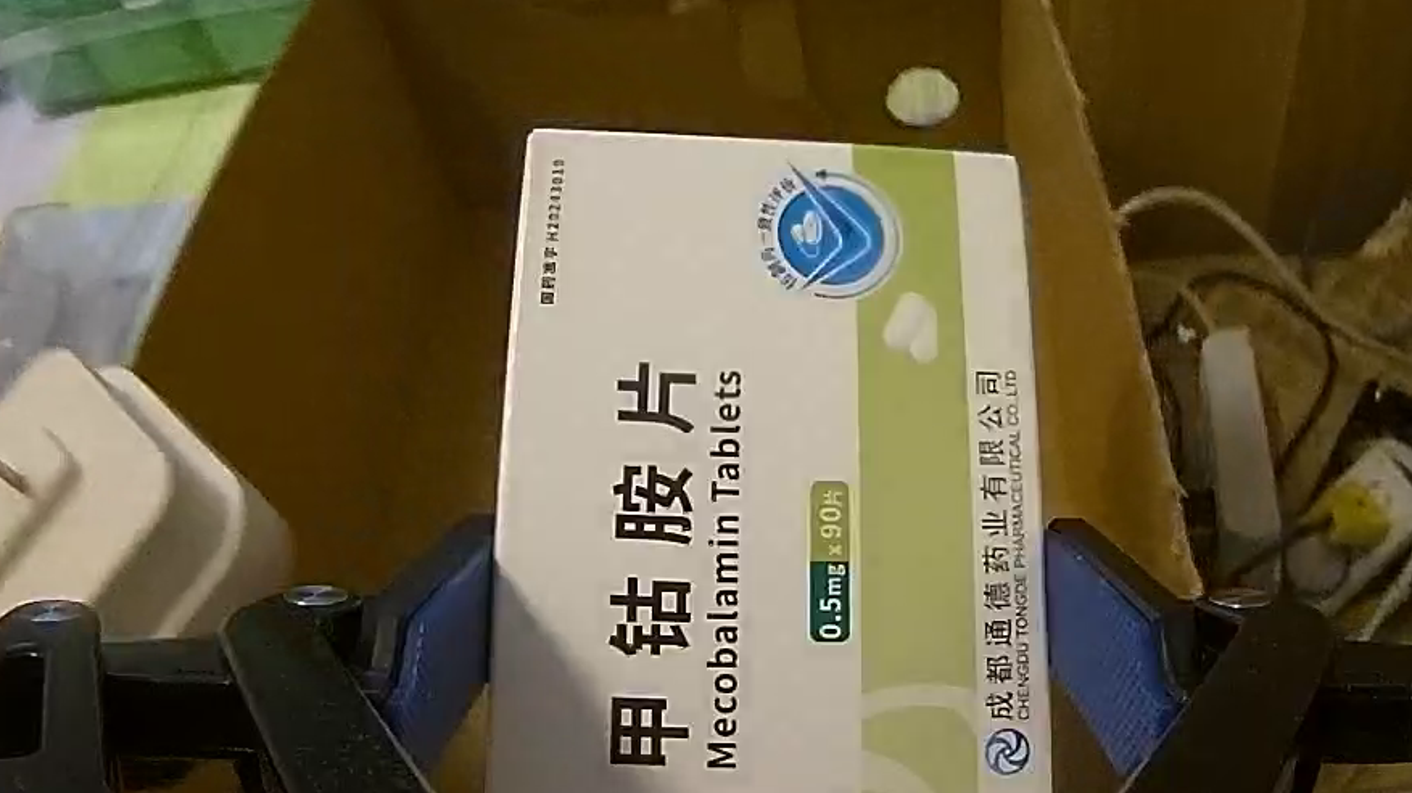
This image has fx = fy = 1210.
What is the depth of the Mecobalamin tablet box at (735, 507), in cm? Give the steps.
Physical size ~ 6.2 cm
Endpoints: (495, 507), (1042, 507)
Size in pixels = 1042 - 495 = 547 px
Depth = focal length * physical size / size in pixels = 1210 * 6.2 / 547 = 13.7 cm
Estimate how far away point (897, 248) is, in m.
0.145
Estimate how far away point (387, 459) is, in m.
0.349
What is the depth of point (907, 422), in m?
0.136
